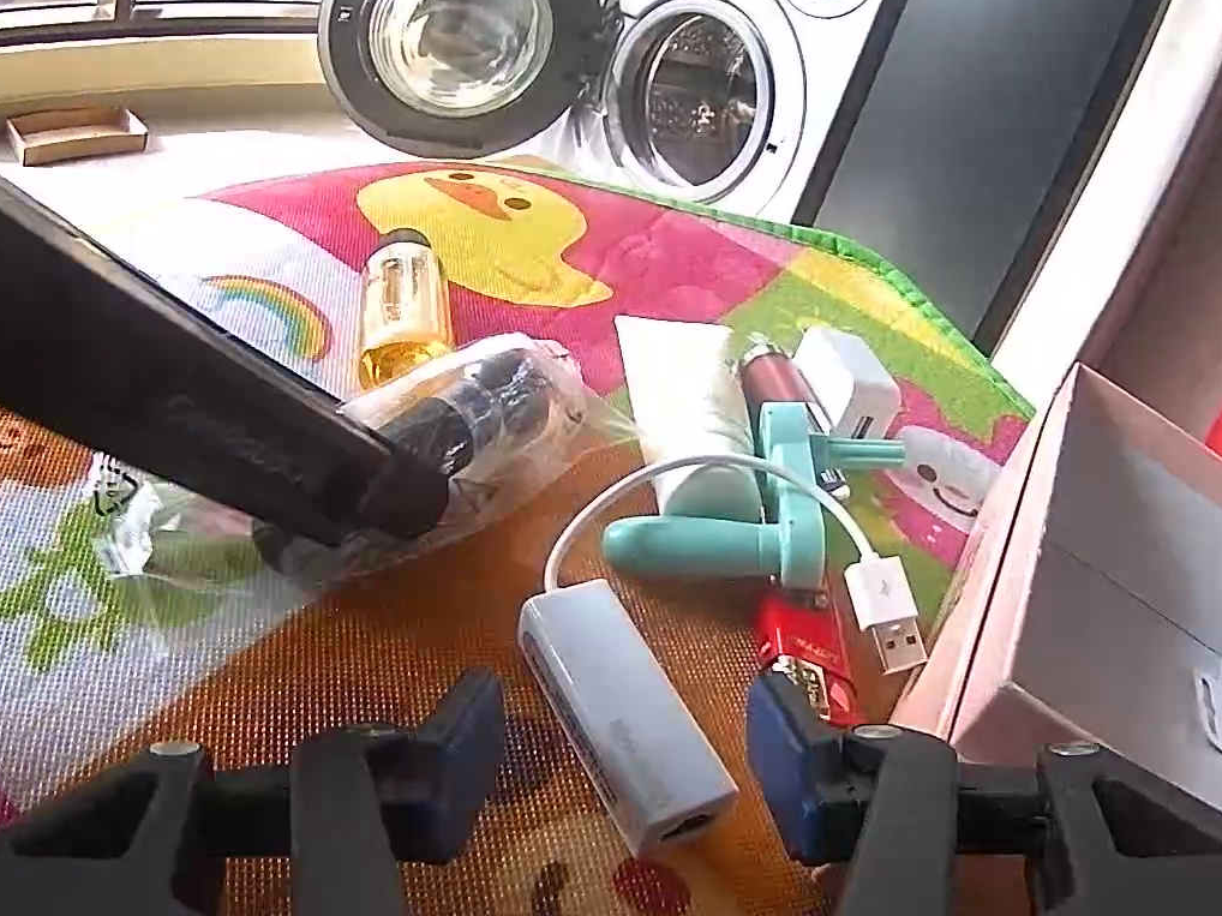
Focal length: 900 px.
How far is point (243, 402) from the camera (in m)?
0.121
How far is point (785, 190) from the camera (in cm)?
133.6
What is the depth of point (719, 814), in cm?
18.2
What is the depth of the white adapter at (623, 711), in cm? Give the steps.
Real size ≈ 2.3 cm
Edge pixels: (571, 741), (671, 685)
Size in the image = √((671 − 571)² + (741 − 685)²) = 115 px
Depth = focal length × real size / size in the image = 900 × 2.3 / 115 = 18.0 cm
